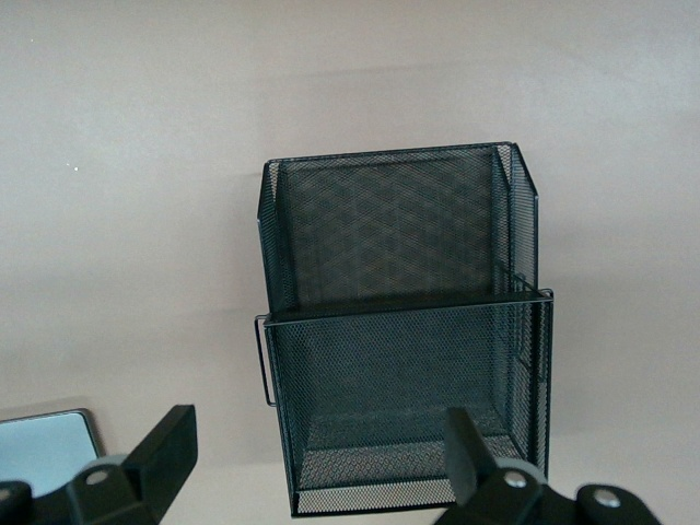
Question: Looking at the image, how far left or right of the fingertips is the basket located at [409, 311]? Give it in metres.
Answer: 0.060 m to the right

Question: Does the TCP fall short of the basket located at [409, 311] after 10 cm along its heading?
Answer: yep

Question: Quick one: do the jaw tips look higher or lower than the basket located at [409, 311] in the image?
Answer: lower

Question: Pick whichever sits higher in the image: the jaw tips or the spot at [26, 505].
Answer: the jaw tips

